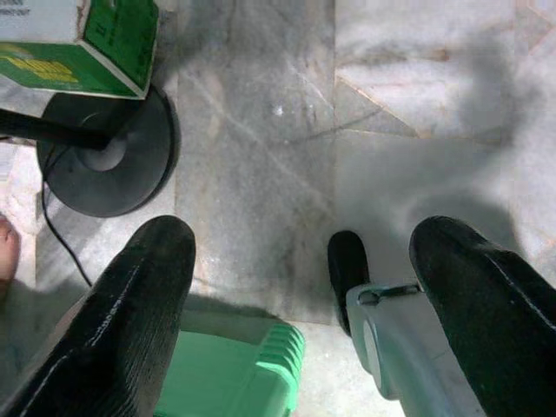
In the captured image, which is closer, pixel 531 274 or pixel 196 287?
pixel 531 274

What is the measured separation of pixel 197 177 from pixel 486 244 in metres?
0.658

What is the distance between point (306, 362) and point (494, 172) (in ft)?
1.620

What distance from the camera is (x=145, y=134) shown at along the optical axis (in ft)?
2.310

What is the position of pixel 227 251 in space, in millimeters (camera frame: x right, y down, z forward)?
(-106, 81, 695)

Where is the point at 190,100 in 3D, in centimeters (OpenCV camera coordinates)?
(-18.1, -21.8, 70.5)

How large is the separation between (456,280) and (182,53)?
0.748 meters

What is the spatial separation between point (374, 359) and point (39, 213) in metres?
0.771

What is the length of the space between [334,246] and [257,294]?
17.8 cm

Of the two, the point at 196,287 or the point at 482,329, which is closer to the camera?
the point at 482,329

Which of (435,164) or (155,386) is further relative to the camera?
(435,164)

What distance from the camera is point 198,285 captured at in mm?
707

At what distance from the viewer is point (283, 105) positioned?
68.1cm

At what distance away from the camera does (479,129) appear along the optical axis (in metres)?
0.642

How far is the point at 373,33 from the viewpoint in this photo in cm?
66.2

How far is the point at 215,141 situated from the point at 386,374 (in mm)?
531

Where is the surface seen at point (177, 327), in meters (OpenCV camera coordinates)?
(-0.027, 0.031, 0.093)

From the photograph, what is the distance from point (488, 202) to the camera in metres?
0.640

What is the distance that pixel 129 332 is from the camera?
6.0 cm

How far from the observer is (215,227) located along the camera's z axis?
0.697m

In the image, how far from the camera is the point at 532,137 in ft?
2.077
